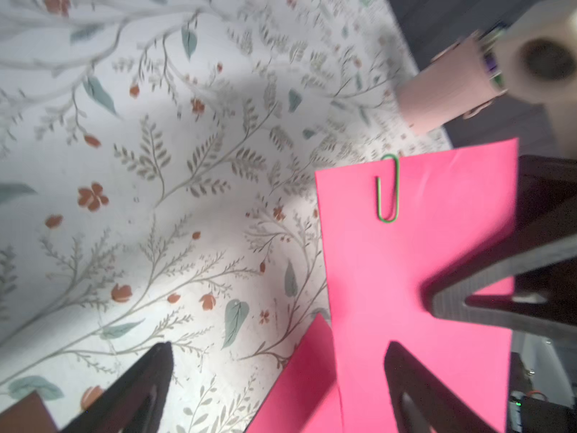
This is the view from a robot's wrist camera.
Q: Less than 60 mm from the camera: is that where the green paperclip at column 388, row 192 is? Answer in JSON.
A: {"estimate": false}
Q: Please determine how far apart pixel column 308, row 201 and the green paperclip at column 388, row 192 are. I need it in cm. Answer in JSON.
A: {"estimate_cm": 14.9}
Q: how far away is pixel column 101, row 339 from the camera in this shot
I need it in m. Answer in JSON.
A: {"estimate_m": 0.138}
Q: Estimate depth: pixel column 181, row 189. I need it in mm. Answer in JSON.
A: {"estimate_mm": 185}
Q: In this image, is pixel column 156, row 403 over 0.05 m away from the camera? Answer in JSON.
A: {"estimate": true}
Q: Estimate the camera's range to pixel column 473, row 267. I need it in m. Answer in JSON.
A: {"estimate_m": 0.122}
